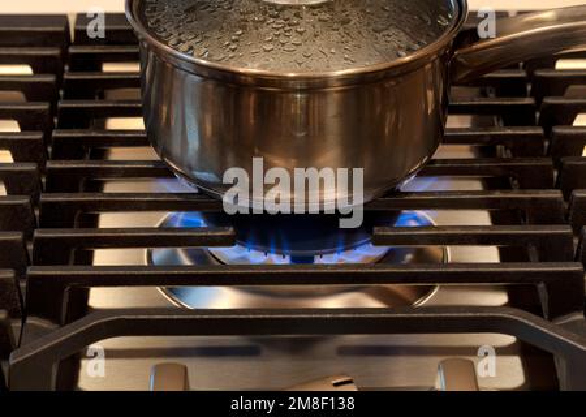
Which would be longer on a tape measure, the gas burner or the black grate bar near (395, 202)?
Options: the gas burner | the black grate bar
the black grate bar

Along whichever side is longest, how long is the shiny pot body near (296, 125)?
Options: 14 inches | 6 inches | 30 inches
6 inches

Give me the range from the camera to the gas burner.
Options: 64 inches | 32 inches
32 inches

